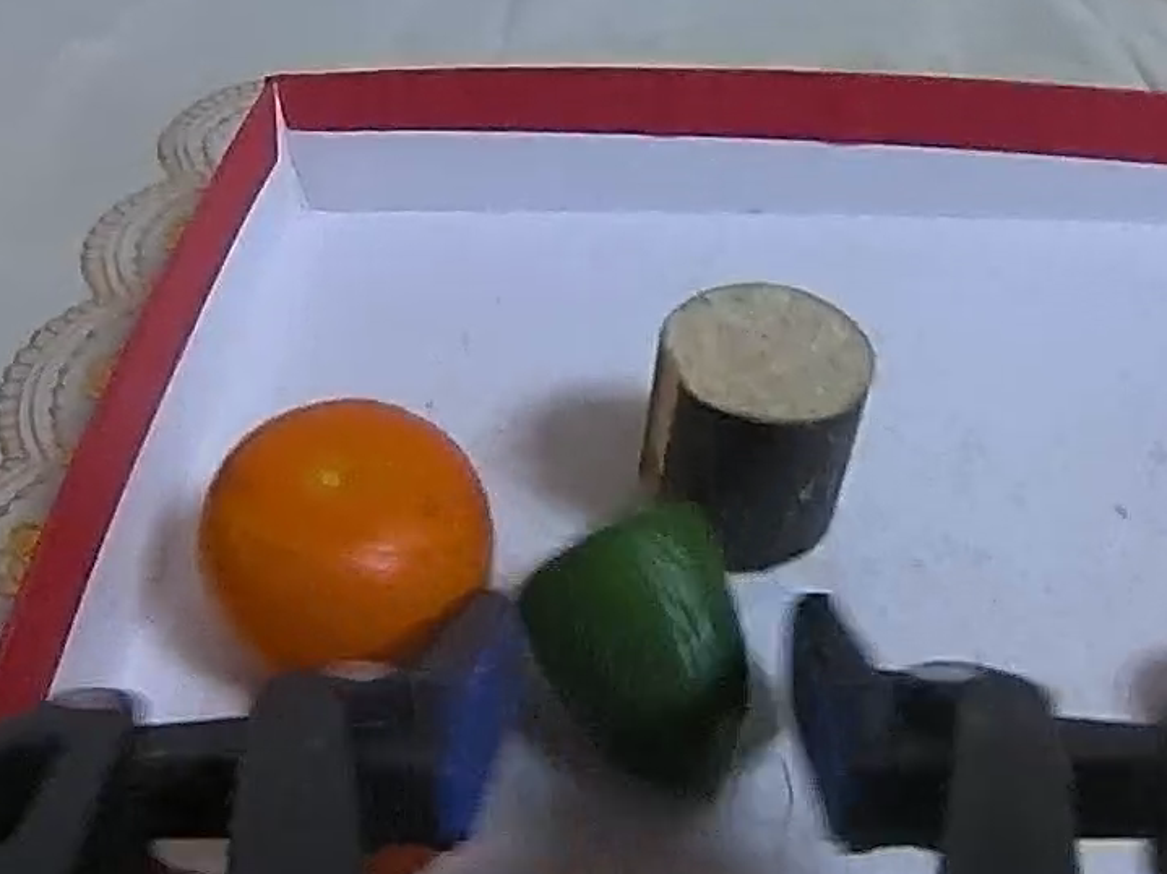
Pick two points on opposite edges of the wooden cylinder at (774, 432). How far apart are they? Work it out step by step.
Actual span ≈ 3.2 cm
Opposite edges: (647, 398), (853, 453)
Span in the image = √((853 - 647)² + (453 - 398)²) = 213 px
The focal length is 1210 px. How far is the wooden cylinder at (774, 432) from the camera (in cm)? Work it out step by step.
Depth = focal length · actual span / span in the image = 1210 · 3.2 / 213 = 18.2 cm
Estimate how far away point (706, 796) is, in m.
0.156
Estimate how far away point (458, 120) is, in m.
0.261
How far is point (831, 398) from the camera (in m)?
0.176
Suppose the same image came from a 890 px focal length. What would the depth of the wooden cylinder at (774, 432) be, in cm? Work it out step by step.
Depth = focal length · actual span / span in the image = 890 · 3.2 / 213 = 13.4 cm
